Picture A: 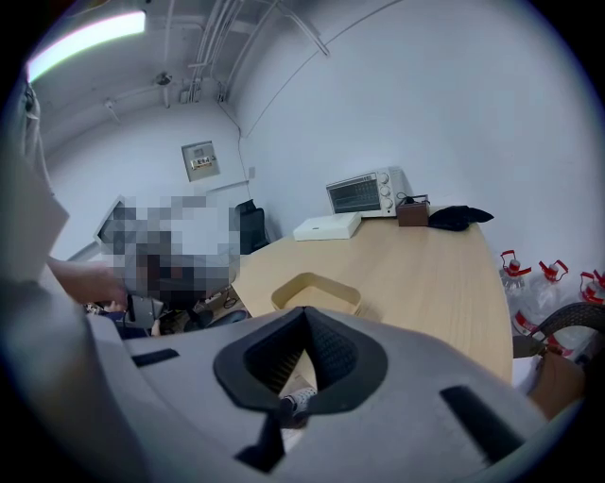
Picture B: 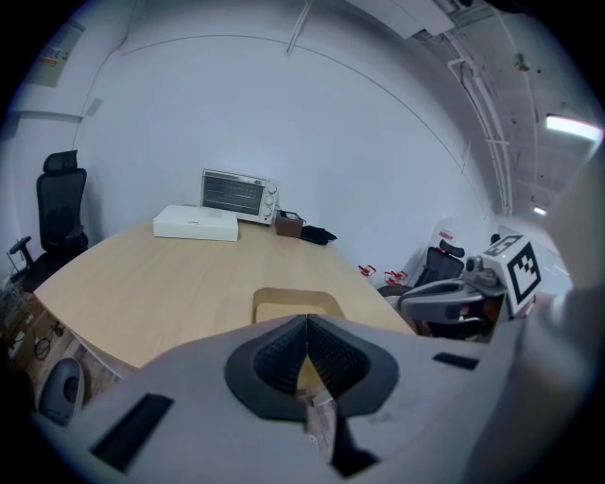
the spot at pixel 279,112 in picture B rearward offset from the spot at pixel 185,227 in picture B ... 343mm.
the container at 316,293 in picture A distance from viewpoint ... 316mm.
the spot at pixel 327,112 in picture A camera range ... 906mm.
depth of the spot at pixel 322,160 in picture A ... 1147mm.
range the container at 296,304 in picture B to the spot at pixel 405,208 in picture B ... 1544mm.
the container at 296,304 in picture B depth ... 308mm.
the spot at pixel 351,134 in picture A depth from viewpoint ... 866mm.
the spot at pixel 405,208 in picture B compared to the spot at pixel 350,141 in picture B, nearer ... The spot at pixel 350,141 in picture B.
